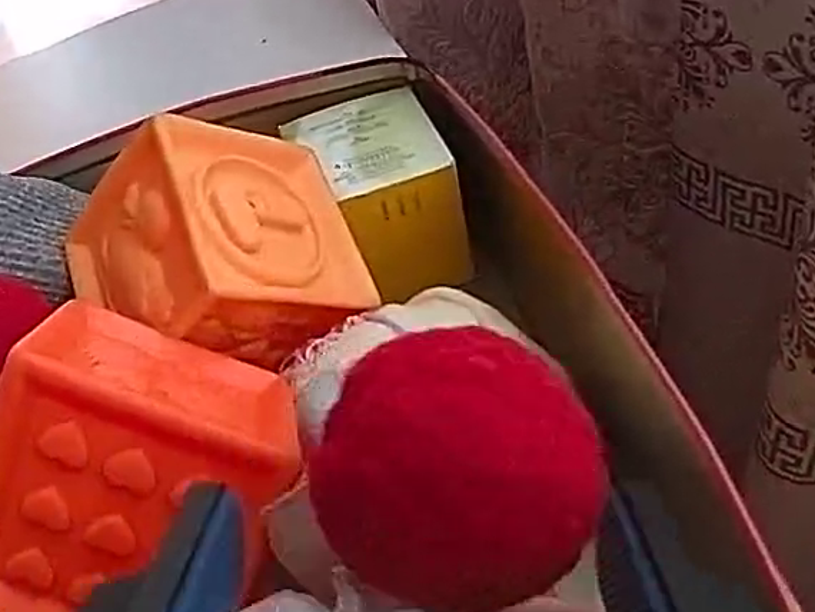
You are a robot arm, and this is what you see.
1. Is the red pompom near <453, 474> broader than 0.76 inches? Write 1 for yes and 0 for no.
1
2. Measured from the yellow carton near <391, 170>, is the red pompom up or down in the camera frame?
Down.
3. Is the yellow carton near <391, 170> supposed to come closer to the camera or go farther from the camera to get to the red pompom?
Closer.
